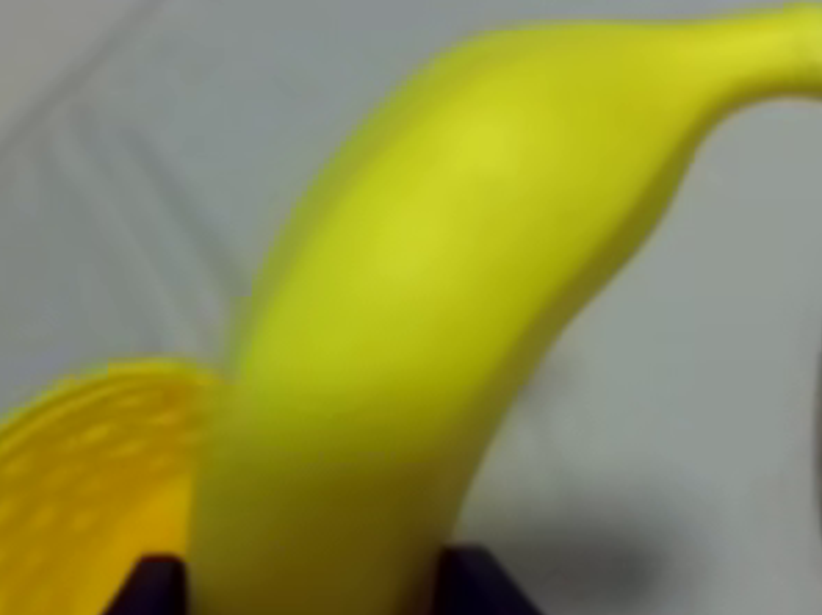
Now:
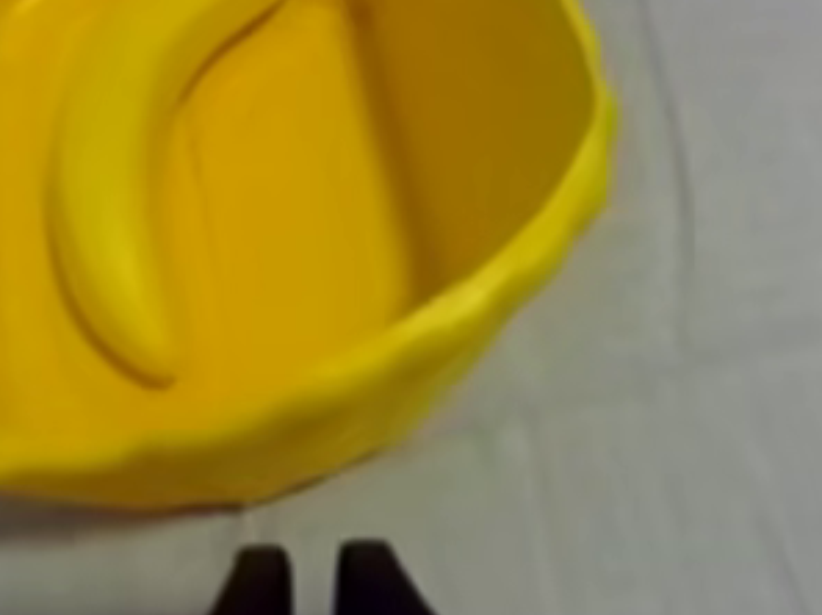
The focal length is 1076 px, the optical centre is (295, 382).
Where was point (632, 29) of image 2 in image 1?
[538, 456]
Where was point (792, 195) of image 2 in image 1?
[710, 567]
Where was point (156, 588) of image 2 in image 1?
out of view
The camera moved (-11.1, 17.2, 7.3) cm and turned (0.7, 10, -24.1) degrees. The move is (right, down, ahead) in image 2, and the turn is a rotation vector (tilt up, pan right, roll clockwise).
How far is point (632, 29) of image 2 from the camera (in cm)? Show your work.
In image 1: (538, 456)
Lens distortion: too large to triangulate
Estimated depth ≈ 33.5 cm
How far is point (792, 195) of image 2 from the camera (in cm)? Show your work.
In image 1: (710, 567)
Lens distortion: too large to triangulate
Estimated depth ≈ 30.8 cm
